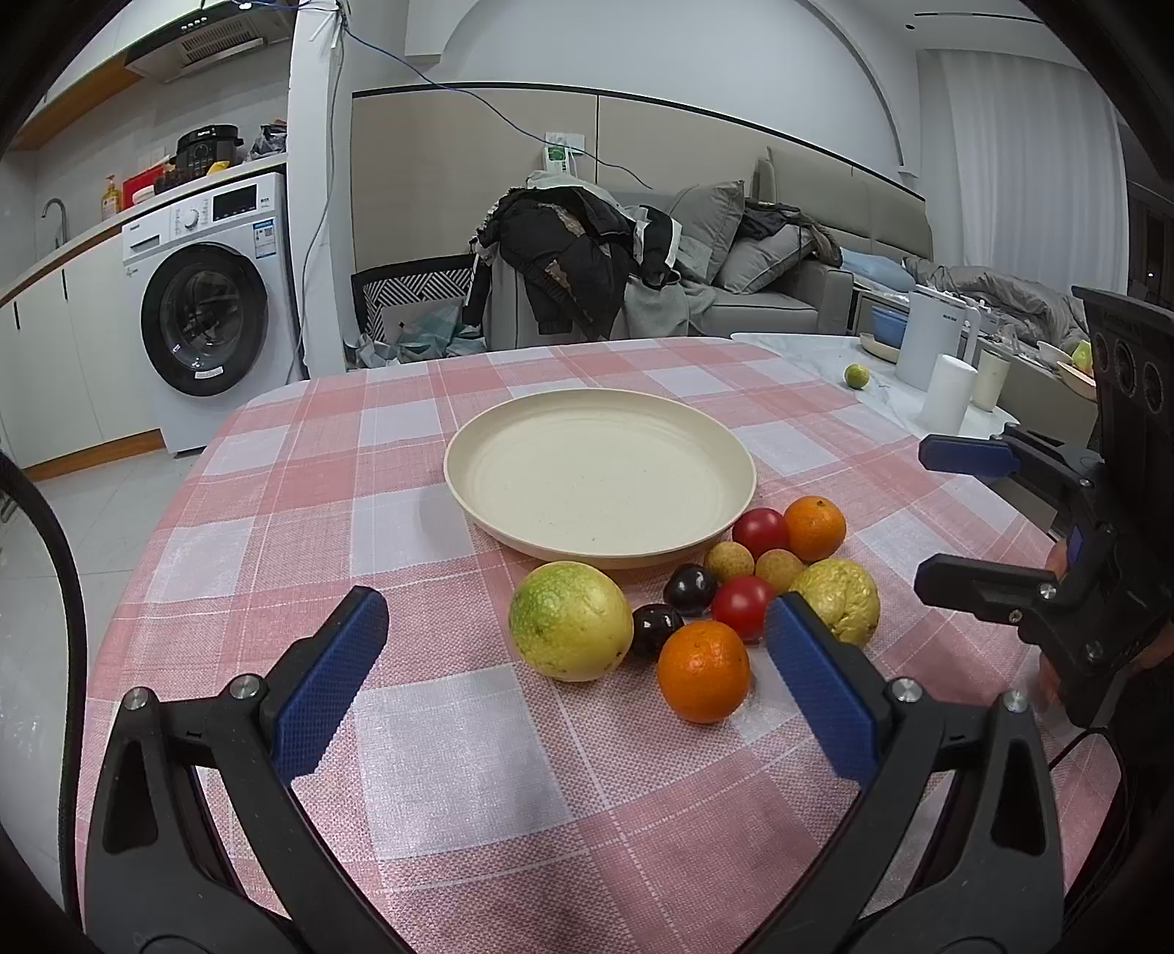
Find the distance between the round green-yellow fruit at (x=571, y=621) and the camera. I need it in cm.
15.2 cm
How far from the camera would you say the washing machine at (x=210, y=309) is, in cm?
109.8 cm
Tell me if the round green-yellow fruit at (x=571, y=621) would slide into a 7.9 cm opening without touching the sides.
yes
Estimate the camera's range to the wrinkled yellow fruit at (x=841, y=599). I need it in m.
0.152 m
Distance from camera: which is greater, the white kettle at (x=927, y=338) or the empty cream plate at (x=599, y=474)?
the white kettle
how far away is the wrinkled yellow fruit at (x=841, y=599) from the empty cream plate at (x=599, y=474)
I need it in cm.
18.1 cm
